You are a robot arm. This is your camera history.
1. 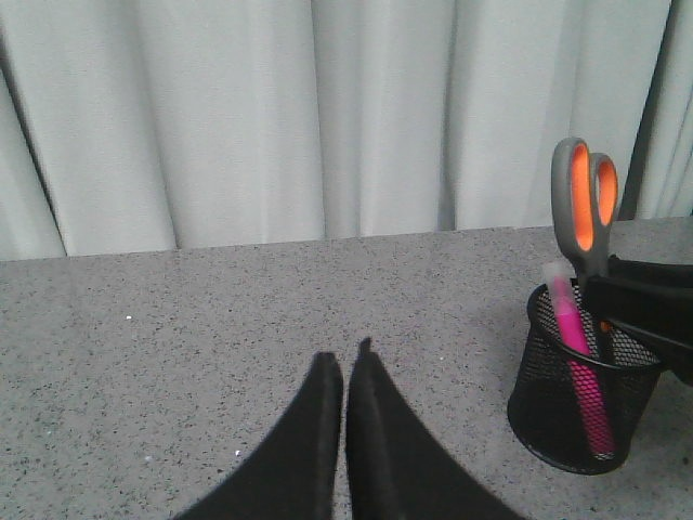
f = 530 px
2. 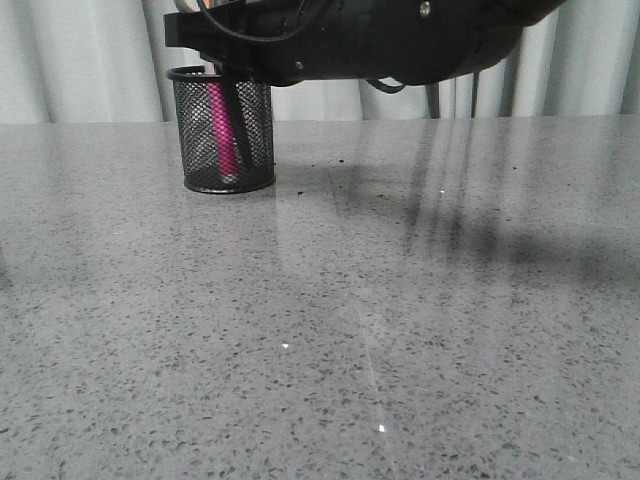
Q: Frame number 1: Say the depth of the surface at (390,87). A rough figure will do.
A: The estimated depth of the surface at (390,87) from the camera is 510 mm.
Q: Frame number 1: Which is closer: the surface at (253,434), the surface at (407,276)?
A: Between the surface at (253,434) and the surface at (407,276), the one that comes first in depth is the surface at (253,434).
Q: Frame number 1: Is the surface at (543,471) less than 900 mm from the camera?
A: yes
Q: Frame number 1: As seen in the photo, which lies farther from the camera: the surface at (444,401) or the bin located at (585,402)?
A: Between the surface at (444,401) and the bin located at (585,402), the greater distance from the camera belongs to the surface at (444,401).
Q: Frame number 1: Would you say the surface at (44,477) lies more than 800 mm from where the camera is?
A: no
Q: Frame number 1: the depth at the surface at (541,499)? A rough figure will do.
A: The surface at (541,499) sits 330 mm from the camera.
